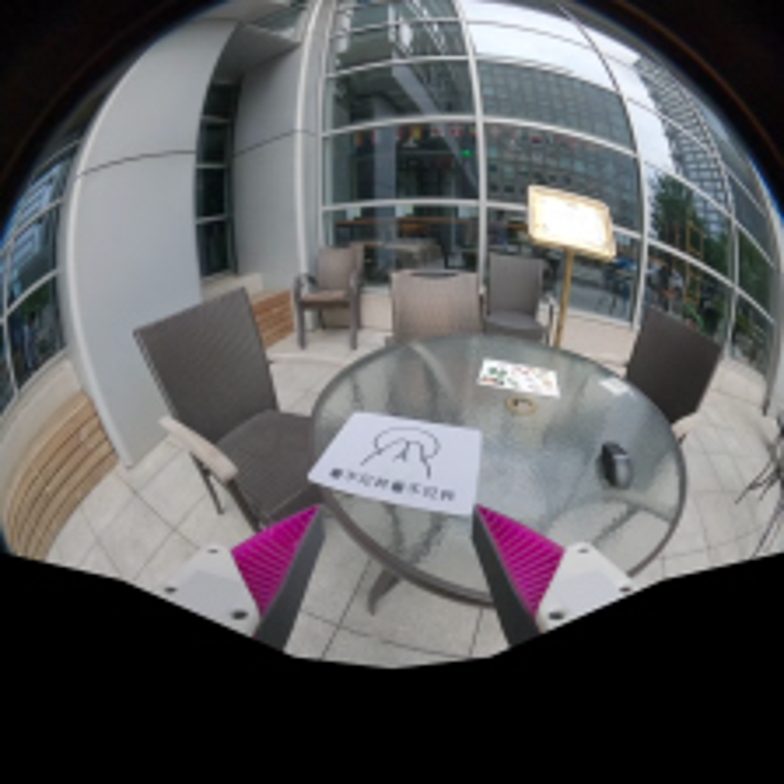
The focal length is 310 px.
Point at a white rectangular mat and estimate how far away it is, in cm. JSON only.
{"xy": [393, 460], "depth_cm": 51.9}
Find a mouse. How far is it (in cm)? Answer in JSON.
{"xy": [617, 460], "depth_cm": 42.6}
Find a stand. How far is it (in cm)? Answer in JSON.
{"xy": [572, 229], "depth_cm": 104.1}
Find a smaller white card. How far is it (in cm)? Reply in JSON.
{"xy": [519, 376], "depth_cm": 77.9}
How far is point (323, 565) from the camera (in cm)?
105.6
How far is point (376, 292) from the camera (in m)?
3.384
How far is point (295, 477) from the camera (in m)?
0.922
